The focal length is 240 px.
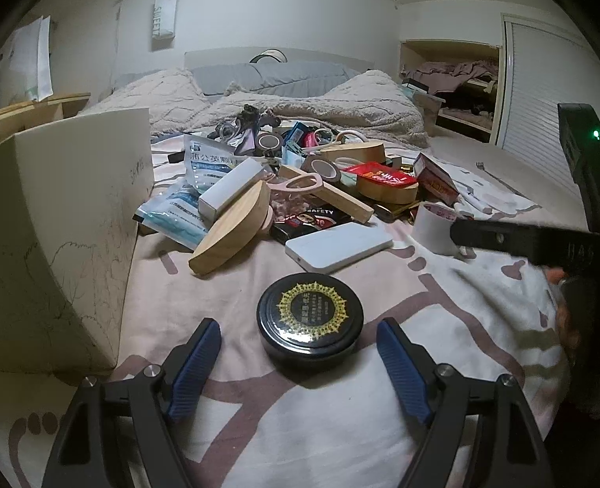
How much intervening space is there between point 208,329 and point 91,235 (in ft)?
0.257

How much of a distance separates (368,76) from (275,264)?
33.08 inches

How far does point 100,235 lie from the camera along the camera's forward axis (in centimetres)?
10.0

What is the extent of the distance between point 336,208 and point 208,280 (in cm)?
12.7

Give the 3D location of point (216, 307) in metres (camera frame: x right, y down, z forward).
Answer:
(-0.045, 0.034, 0.123)

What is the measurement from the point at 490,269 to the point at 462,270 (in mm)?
32

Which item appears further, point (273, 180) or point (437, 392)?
point (273, 180)

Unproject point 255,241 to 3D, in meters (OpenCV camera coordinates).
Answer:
(-0.031, -0.002, 0.169)

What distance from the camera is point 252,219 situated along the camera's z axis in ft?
0.525

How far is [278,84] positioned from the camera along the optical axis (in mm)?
850

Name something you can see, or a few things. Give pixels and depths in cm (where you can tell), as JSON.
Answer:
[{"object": "black round tin", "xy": [310, 318], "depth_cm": 9.7}, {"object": "pale cardboard box", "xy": [63, 223]}, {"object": "rumpled blanket", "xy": [338, 102], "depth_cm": 58.1}, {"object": "white power bank", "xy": [338, 247], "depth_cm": 16.4}]

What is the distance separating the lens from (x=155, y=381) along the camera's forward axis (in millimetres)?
60

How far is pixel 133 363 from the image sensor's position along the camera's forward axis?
0.087m

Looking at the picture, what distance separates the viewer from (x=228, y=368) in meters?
0.092

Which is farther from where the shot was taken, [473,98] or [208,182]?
[473,98]

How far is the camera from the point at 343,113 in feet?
1.783

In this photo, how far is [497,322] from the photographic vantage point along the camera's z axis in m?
0.106

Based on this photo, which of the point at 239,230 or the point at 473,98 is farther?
the point at 473,98
